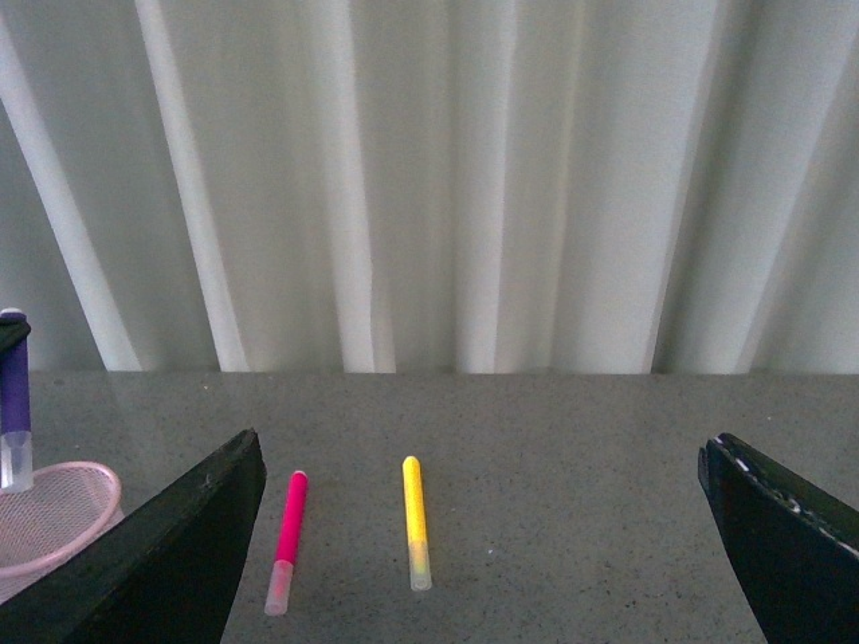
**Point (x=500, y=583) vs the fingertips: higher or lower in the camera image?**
Point (x=500, y=583) is lower in the camera image.

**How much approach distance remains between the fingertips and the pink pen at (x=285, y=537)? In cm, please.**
21.0 cm along the approach axis.

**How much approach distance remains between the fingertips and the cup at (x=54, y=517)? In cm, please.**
18.8 cm along the approach axis.

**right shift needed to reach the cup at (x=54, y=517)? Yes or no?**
no

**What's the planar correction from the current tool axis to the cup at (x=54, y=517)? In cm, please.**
It's 28.3 cm left and 24.3 cm down.

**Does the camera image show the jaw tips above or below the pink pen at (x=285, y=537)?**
In the camera image, the jaw tips are above the pink pen at (x=285, y=537).

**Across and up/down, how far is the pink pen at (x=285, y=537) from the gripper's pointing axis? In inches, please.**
Shift 4.9 in left and 11.4 in down.

